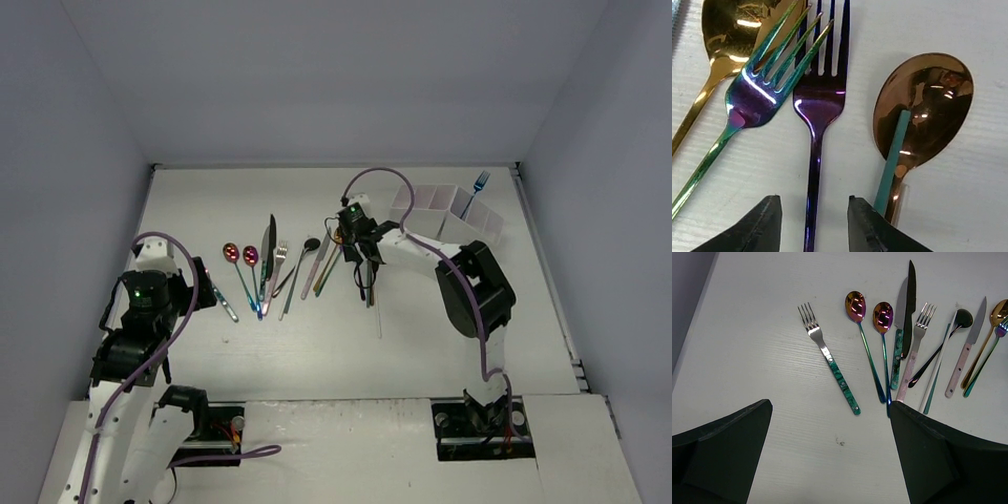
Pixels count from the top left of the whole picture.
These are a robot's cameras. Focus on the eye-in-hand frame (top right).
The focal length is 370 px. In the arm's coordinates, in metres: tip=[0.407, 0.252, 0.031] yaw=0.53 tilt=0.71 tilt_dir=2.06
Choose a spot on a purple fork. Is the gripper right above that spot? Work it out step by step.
Purple fork: pixel (821, 102)
Where the gripper would land: (812, 190)
Gap right in the picture: about 0.005 m
Gap up in the picture: about 0.040 m
Picture right, in the arm's axes = (cos(yaw), sin(yaw)) = (cos(0.53), sin(0.53)) = (0.863, 0.506)
Picture up, in the arm's axes = (-sin(yaw), cos(yaw)) = (-0.506, 0.863)
Move = gap right * picture right + gap up * picture up = 0.005 * (0.863, 0.506) + 0.040 * (-0.506, 0.863) = (-0.016, 0.037) m
New position = tip + move = (0.407, 0.252) + (-0.016, 0.037) = (0.391, 0.289) m
Length of the move = sqrt((-0.016)^2 + 0.037^2) = 0.040 m
Lined up (within 0.02 m)? 0.040 >= 0.02, so no
